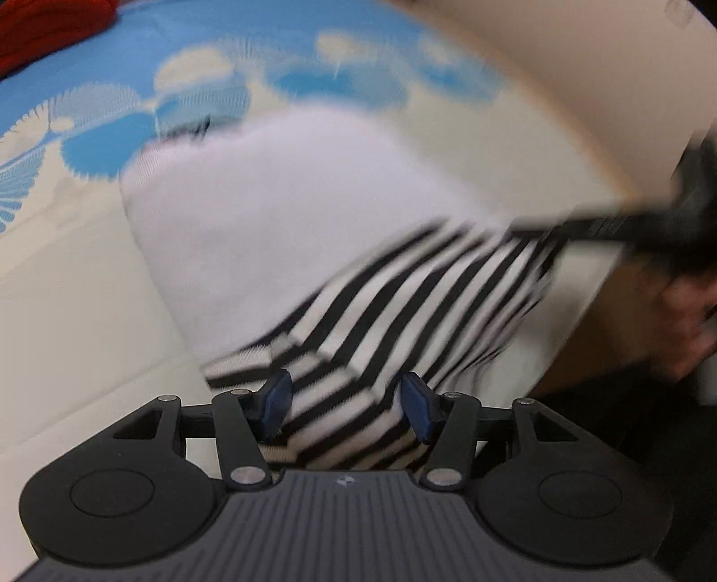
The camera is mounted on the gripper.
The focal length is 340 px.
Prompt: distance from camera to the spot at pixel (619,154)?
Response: 0.730 m

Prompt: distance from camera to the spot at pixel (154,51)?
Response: 0.396 m

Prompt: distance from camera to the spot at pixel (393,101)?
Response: 0.454 m

